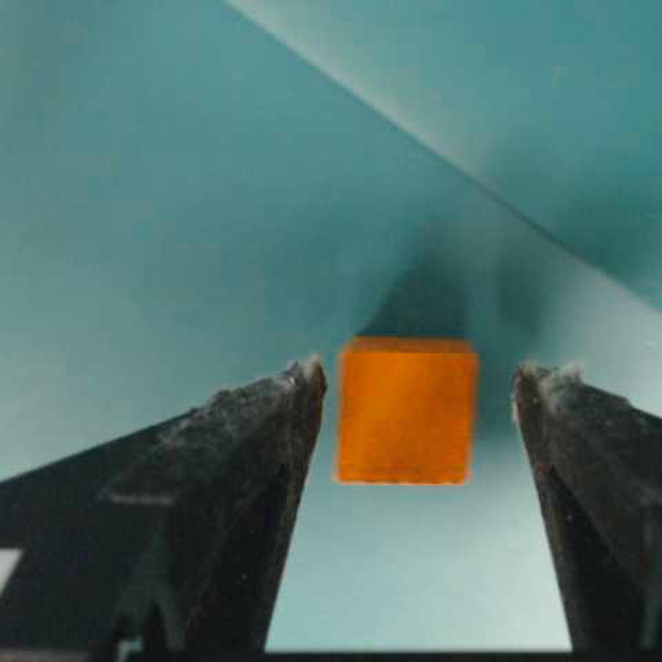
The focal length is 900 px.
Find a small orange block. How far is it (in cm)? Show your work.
Location: (408, 386)
Endpoints: (340, 408), (473, 413)
Span in pixels = sqrt((473 - 340)^2 + (413 - 408)^2) = 133 px
Real span: about 2.4 cm
Distance from the camera = focal length * real span / span in pixels = 900 * 2.4 / 133 = 16.2 cm
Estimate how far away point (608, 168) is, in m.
0.194
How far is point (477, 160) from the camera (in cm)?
19.3
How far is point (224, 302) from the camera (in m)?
0.197
